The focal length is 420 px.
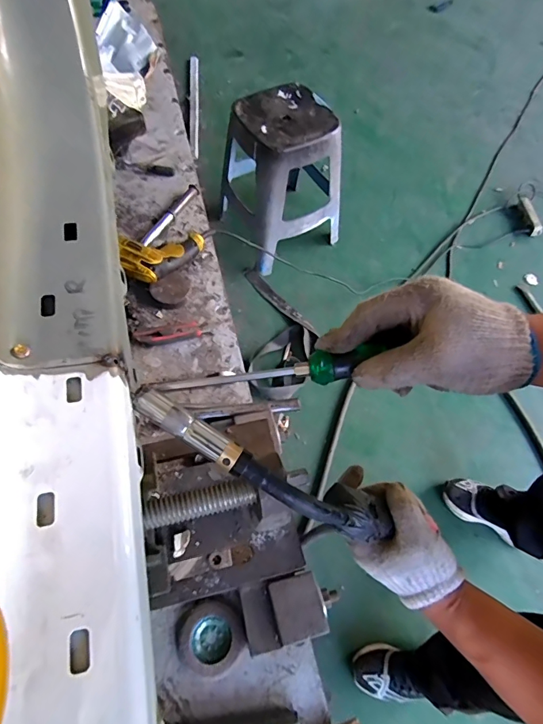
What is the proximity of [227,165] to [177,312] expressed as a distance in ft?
3.04

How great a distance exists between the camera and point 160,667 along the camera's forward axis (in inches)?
23.43

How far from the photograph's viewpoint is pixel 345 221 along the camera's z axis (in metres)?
1.69

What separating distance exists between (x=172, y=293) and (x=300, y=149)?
0.69 meters

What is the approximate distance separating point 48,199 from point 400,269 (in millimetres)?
1462

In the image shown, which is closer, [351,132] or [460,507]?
[460,507]

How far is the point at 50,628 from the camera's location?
0.753 ft

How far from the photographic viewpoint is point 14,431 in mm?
275

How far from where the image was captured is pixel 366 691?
1.00 metres

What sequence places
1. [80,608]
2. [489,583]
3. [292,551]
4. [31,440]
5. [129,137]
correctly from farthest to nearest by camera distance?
[489,583]
[129,137]
[292,551]
[31,440]
[80,608]

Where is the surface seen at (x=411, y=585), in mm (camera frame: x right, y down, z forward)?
(133, 212, 400)

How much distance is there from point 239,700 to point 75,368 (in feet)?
1.81

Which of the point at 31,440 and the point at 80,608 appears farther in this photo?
the point at 31,440

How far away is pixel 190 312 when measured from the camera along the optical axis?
872mm

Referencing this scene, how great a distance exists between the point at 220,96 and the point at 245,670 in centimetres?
229.6

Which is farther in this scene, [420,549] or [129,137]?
[129,137]

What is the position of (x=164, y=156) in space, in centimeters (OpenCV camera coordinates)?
(-27.4, -52.7, 108.4)

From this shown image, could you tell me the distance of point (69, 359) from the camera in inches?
12.00

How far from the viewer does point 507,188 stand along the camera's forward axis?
1857mm

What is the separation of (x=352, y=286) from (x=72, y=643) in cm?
141.0

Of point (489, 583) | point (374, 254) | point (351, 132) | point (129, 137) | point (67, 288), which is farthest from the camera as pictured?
point (351, 132)

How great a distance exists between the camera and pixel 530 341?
0.965ft

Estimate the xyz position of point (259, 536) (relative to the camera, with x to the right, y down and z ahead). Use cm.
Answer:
(-1.3, 18.7, 45.2)
